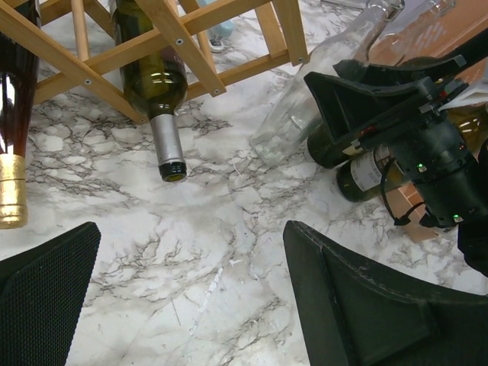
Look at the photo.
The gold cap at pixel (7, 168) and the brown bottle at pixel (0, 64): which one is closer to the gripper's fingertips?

the gold cap

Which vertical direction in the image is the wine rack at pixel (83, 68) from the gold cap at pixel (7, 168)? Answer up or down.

up

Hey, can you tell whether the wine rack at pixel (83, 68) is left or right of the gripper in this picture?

left

